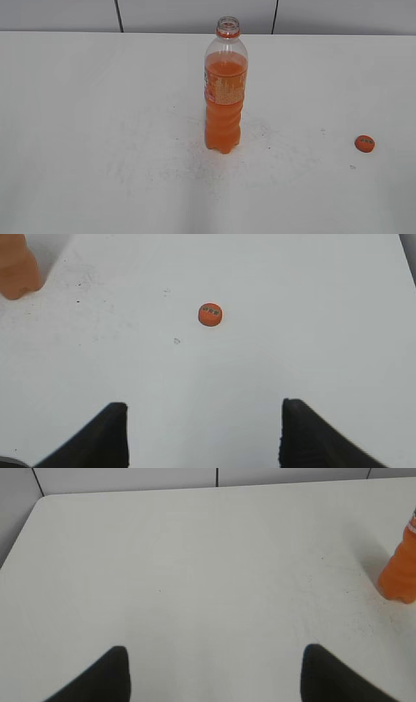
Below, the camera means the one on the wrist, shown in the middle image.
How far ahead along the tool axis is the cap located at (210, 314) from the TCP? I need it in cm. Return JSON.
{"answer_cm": 30.5}
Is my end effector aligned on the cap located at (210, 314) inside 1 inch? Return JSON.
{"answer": false}
